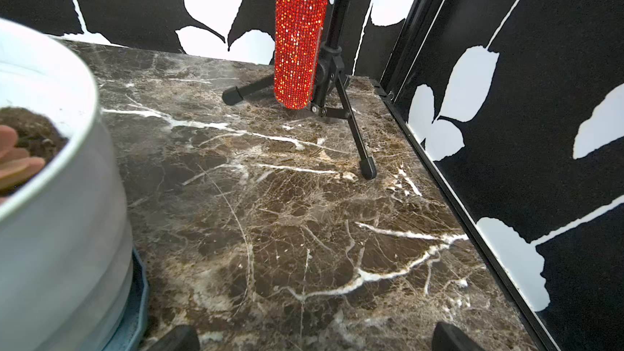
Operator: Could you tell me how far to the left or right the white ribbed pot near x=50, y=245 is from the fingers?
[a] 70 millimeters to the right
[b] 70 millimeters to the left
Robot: b
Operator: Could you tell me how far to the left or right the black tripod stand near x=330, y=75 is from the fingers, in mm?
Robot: 18 millimeters to the right
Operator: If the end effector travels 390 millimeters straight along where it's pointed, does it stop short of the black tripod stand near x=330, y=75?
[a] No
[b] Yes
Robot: a
